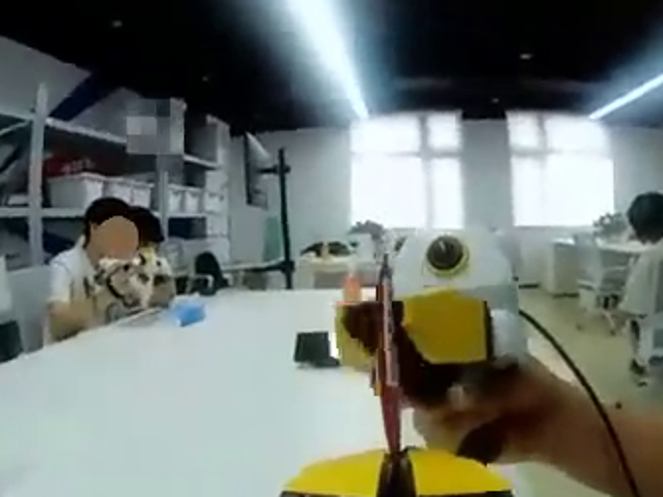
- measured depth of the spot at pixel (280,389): 0.75 metres
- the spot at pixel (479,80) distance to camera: 4.05 metres
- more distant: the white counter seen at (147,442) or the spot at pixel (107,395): the spot at pixel (107,395)
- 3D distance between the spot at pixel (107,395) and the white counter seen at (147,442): 0.25 metres
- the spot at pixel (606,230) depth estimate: 3.94 metres
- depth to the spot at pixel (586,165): 4.41 metres
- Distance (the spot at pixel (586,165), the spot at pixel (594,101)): 0.82 metres
